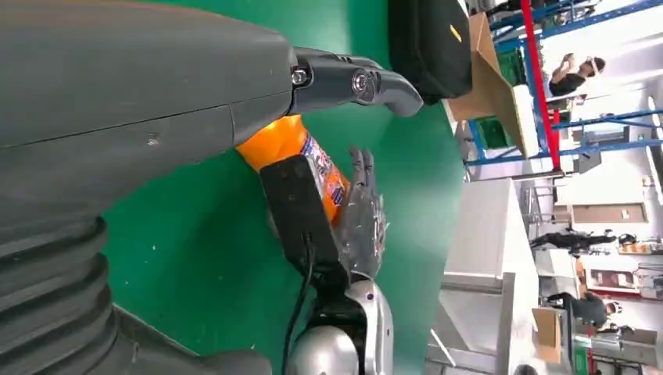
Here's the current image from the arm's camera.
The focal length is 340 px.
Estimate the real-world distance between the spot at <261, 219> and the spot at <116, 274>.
15.1 centimetres
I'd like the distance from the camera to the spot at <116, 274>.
25.7 centimetres
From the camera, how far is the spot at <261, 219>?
37.7 centimetres
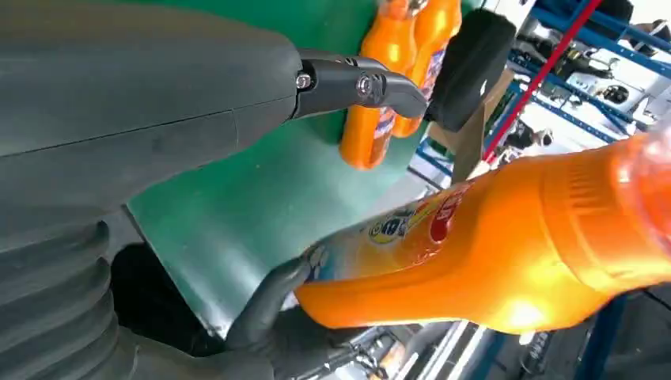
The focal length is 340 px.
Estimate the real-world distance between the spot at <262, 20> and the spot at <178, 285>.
33.7 centimetres
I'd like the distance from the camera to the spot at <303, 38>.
36.8 centimetres
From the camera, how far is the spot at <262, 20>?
31.0 centimetres
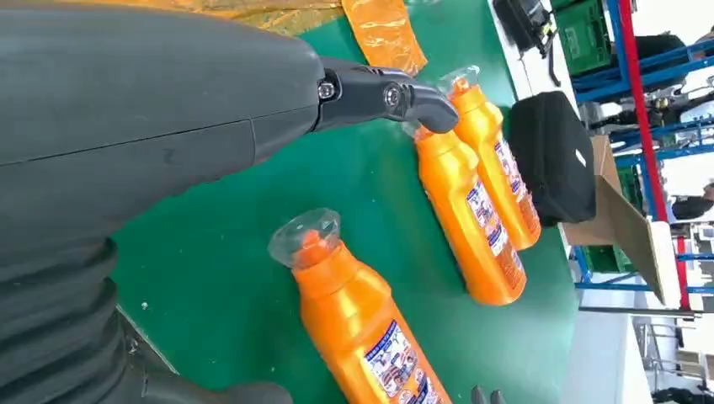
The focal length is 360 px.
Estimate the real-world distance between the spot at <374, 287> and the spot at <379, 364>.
6.0 centimetres
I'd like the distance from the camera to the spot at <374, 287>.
29.0 centimetres
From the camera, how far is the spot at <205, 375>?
24.7 centimetres
